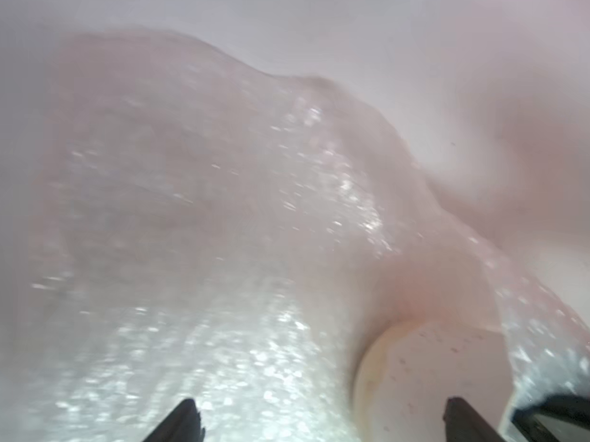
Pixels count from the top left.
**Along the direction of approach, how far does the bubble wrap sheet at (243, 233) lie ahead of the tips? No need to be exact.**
~86 millimeters.

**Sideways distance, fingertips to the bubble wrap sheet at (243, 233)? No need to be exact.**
39 millimeters to the left.

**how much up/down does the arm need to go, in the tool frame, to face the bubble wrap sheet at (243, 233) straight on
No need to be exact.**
16 millimeters up.

